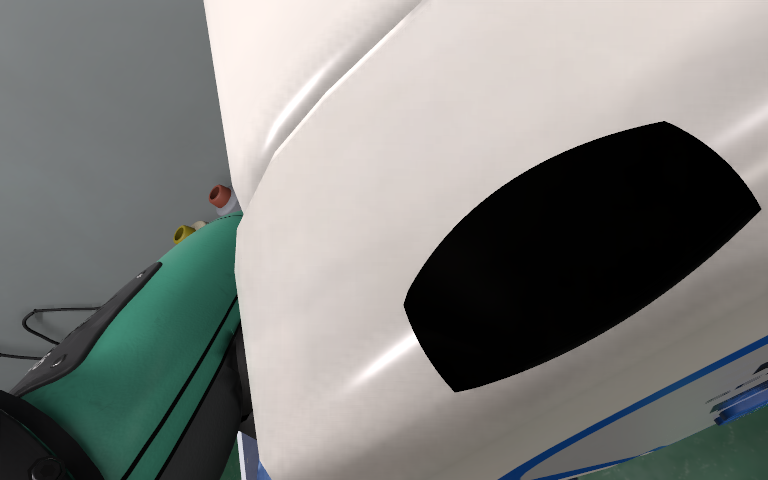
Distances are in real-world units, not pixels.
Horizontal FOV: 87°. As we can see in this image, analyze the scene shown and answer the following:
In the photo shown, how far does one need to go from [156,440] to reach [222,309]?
0.099 feet

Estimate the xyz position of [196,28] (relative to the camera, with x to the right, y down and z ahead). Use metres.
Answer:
(-0.307, -0.347, 0.665)

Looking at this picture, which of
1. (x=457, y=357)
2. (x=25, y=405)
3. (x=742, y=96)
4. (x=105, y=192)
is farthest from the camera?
(x=105, y=192)

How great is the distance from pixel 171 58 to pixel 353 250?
812mm

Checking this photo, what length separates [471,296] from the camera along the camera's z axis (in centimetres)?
7.6

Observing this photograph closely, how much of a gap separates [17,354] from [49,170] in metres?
0.64

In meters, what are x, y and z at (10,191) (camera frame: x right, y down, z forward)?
(-0.696, -0.090, 0.756)

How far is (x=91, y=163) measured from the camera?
769mm

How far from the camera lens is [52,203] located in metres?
0.80

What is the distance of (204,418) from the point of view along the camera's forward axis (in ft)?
0.25

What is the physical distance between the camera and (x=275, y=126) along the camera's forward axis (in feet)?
0.14

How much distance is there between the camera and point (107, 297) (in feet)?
3.38

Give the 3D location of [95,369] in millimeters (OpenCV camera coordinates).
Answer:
(-51, 23, 72)

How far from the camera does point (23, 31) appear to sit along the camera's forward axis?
23.42 inches

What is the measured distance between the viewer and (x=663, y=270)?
3.95 inches

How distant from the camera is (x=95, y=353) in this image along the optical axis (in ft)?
0.25

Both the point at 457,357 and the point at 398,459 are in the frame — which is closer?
the point at 398,459

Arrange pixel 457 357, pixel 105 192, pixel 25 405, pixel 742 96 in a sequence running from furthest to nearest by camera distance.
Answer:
pixel 105 192 → pixel 457 357 → pixel 25 405 → pixel 742 96

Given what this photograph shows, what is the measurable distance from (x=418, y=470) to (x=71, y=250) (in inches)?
43.76

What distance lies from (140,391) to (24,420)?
0.01 m

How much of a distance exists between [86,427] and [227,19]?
6.7cm

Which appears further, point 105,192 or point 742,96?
point 105,192

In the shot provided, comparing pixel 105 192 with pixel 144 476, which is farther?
pixel 105 192
